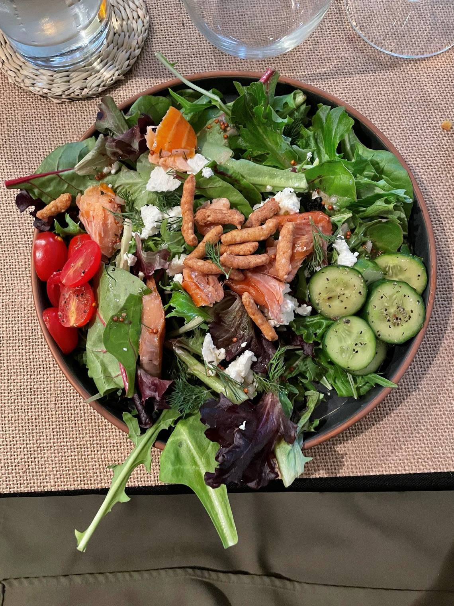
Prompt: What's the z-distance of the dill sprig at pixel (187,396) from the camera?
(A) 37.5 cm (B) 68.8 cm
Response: A

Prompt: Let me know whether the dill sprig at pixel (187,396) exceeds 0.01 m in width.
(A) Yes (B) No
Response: A

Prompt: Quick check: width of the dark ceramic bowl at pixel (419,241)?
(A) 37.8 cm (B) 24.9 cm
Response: B

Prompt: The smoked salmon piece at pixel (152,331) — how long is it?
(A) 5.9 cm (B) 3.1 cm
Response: A

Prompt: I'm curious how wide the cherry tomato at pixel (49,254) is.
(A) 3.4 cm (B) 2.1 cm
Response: B

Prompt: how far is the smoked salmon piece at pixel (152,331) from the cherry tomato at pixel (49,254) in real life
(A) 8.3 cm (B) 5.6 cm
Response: A

